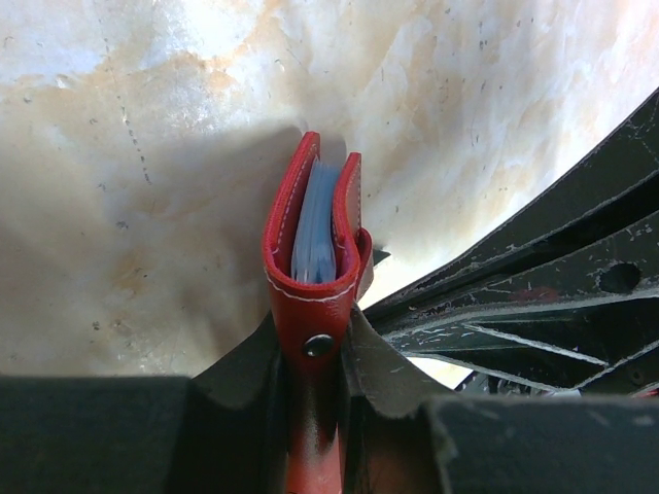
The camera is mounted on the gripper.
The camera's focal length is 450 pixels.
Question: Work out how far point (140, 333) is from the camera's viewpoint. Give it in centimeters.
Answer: 14

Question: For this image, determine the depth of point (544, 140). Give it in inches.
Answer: 10

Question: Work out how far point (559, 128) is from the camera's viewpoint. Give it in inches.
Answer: 10

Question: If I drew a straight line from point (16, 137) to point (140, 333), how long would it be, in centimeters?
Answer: 7

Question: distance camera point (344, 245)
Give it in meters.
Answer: 0.10

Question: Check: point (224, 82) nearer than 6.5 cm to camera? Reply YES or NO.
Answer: NO

